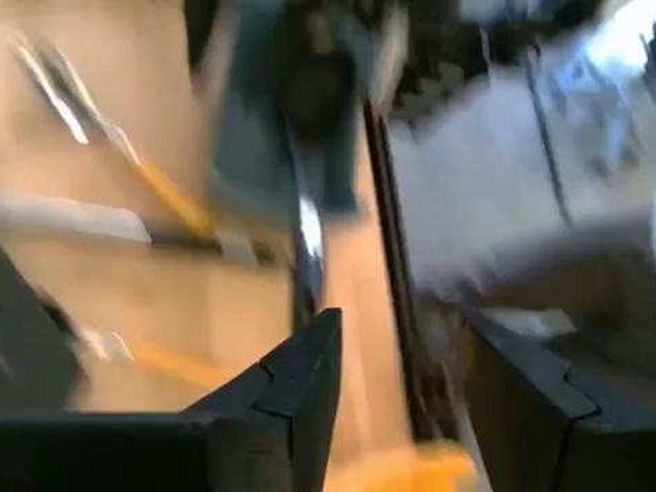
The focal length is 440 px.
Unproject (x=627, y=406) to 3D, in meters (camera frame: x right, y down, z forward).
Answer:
(0.042, 0.023, 0.059)

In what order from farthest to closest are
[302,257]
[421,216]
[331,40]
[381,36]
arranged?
[421,216], [381,36], [331,40], [302,257]

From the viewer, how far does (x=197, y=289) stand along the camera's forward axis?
1.238ft

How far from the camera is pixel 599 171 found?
7.508 ft

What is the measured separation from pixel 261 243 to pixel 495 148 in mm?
1778

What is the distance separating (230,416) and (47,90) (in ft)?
1.303

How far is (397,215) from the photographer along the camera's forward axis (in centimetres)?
49.8

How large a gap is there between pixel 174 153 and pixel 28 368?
200 mm

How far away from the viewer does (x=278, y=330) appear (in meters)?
0.400

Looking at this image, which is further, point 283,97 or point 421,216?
point 421,216

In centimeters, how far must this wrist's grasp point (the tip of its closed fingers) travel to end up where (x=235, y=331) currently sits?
29.4

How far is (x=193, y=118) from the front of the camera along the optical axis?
1.368ft

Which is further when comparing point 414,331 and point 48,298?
point 414,331

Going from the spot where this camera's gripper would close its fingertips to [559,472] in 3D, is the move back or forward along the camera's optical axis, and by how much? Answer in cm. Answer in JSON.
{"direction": "back", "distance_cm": 5.0}

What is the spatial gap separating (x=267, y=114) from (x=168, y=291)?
19.3 centimetres

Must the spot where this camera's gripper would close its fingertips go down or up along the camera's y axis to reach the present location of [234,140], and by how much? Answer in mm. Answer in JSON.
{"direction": "up", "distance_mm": 119}

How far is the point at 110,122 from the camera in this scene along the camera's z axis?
38.1 centimetres

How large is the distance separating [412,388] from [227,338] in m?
0.193

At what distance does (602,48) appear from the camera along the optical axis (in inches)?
101.53

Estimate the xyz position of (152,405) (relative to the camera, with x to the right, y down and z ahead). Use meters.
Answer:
(-0.132, 0.120, 0.339)

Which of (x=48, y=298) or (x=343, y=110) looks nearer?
(x=48, y=298)

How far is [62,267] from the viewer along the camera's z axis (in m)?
0.337

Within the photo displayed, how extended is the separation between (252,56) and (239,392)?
0.415 metres

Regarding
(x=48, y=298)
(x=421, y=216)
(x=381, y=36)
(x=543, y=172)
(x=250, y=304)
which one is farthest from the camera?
(x=543, y=172)

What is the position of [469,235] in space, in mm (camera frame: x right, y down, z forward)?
(557, -40, 1708)

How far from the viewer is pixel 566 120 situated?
7.480 feet

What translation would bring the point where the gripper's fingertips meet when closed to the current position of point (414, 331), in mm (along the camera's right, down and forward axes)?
(75, 71, 357)
